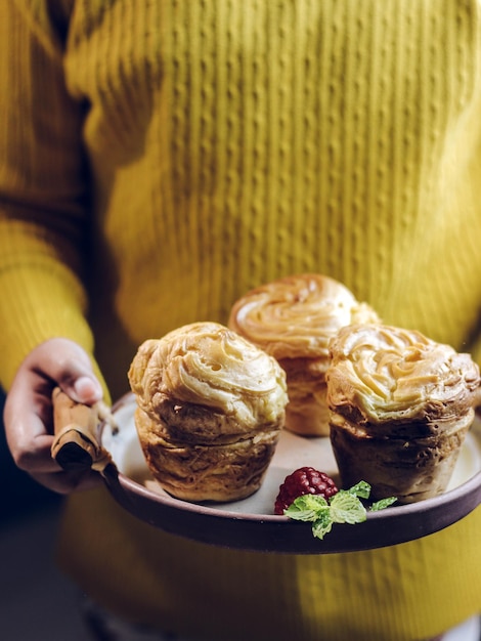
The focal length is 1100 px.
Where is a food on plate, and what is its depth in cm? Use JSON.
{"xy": [207, 411], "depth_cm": 51.4}
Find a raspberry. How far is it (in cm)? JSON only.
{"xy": [303, 487], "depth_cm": 49.6}
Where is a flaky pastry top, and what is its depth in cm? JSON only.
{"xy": [209, 375], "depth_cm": 51.2}
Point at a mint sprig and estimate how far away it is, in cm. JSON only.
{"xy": [335, 508], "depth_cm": 48.0}
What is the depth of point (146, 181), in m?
0.63
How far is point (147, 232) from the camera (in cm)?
64.6
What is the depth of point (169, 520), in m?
0.49
